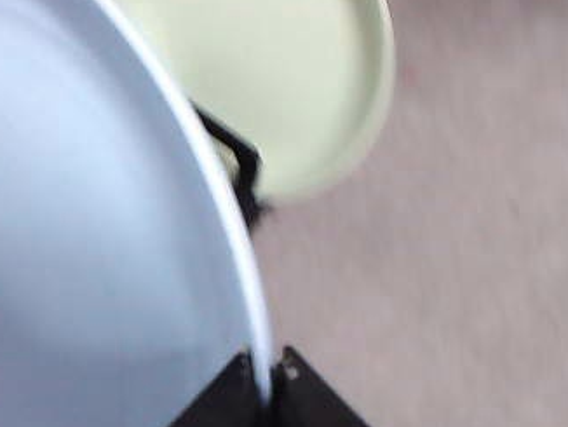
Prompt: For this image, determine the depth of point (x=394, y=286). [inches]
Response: 20.2 in.

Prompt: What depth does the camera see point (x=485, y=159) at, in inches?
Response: 22.3 in.

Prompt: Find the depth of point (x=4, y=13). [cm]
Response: 15.8 cm.

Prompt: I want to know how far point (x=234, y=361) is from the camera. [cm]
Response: 12.3 cm.

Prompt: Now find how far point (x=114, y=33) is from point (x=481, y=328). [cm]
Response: 40.1 cm.

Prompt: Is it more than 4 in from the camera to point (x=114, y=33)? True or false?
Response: True.

